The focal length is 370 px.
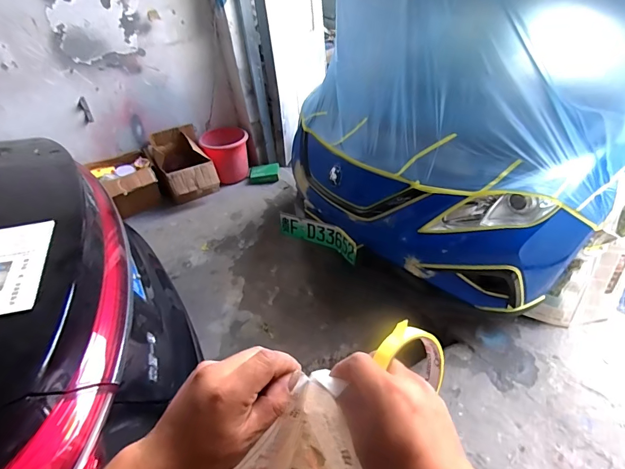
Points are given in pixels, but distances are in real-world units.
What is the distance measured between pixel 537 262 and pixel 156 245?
2160 mm

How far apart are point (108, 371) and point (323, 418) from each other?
51.0 centimetres

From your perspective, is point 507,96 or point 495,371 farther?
point 495,371

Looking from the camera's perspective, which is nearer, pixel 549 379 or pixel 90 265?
pixel 90 265

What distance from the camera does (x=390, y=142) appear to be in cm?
157.1

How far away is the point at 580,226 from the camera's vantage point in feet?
4.649

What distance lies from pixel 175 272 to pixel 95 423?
1696 millimetres

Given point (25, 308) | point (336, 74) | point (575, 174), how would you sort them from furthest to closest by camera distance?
point (336, 74) > point (575, 174) > point (25, 308)

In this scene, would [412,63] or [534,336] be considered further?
[534,336]

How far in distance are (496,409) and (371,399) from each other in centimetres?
147.0

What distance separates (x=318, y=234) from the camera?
1.931 metres

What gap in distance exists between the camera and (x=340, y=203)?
1789 millimetres

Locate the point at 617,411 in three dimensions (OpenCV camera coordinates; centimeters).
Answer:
(117.1, 67.9, 141.2)

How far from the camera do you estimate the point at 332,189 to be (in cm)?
179.9

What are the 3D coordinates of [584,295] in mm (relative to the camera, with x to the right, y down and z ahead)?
(1275, 284, 1729)

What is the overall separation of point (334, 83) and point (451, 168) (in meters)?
0.897

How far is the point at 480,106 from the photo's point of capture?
1.367m

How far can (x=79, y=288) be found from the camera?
0.722 metres

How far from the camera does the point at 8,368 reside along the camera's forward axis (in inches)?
22.73

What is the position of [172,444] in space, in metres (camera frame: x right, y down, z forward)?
(-0.097, 0.146, 0.262)

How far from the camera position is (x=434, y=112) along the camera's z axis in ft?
4.597

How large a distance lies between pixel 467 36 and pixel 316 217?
1041 millimetres

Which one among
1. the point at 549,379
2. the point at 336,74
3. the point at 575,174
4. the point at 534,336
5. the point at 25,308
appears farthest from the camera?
the point at 336,74
